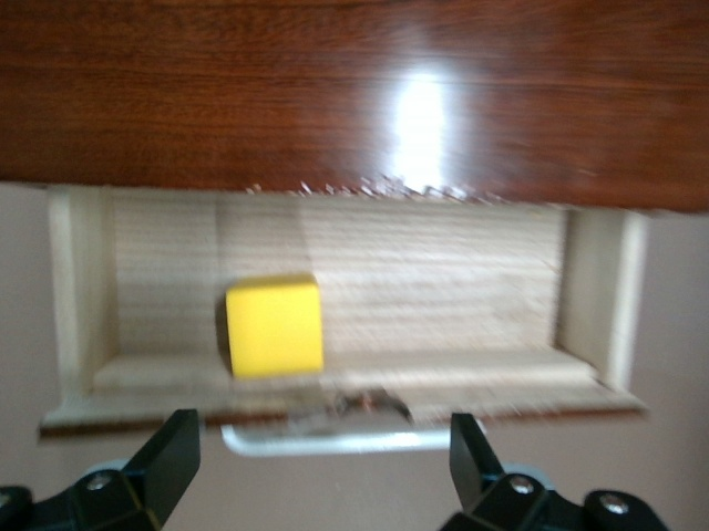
(1) How far is the block near <274, 328> from me, looking through this camera? [centimetres]
Solution: 23.6
(2) The block near <274, 328> is how far from the handle near <331, 440>? [centimetres]
Solution: 8.0
(3) What distance separates point <112, 121> from point <129, 122>? [centimetres]
Solution: 0.6
(4) Depth estimate for the handle near <331, 440>, please. [centimetres]
Solution: 25.7
